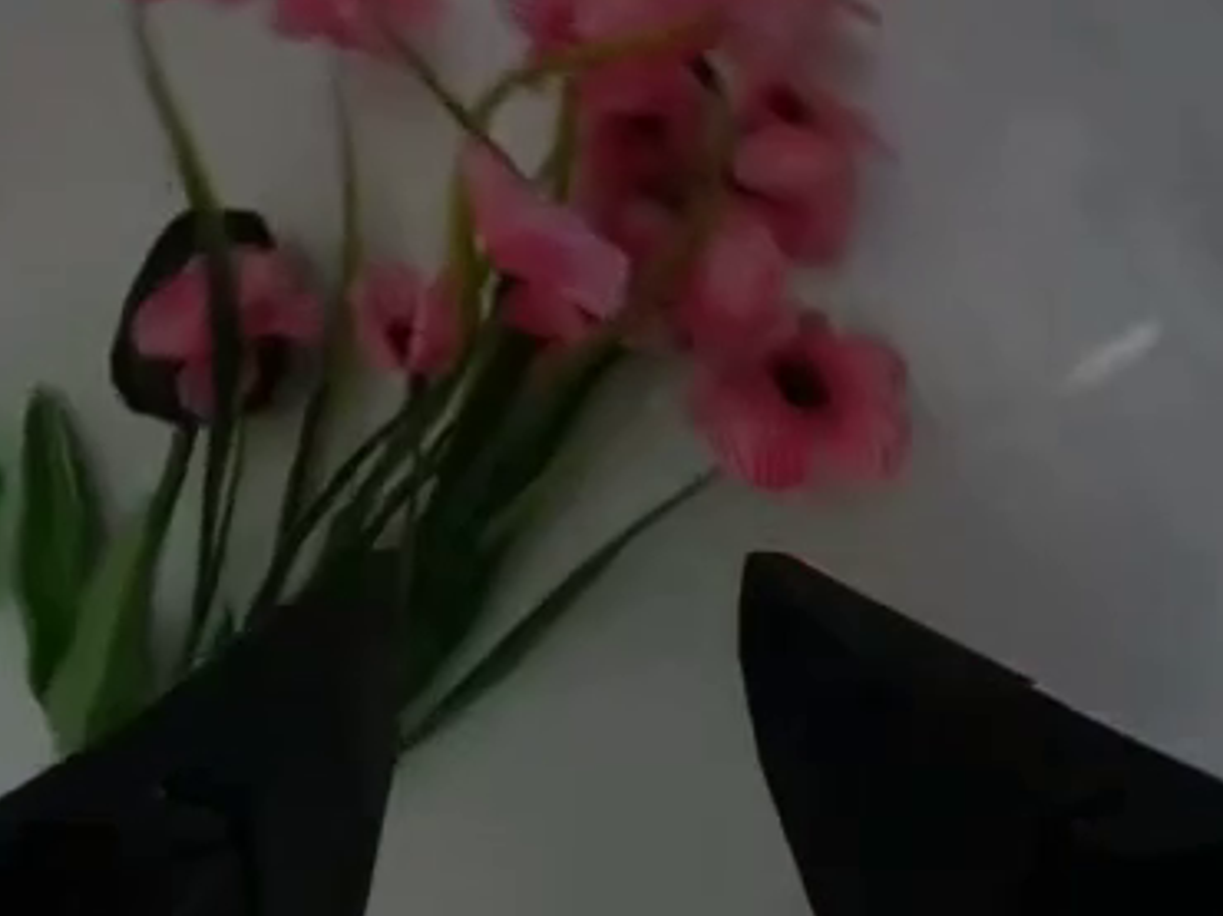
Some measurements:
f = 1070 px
how big is the green leaf near (x=61, y=500) lengthwise
Answer: About 62 millimetres
Could you tell me the width of the bloom near (x=801, y=408)?
Answer: About 38 millimetres
Not the length, the width: how wide is the green leaf near (x=61, y=500)?
Answer: About 18 millimetres
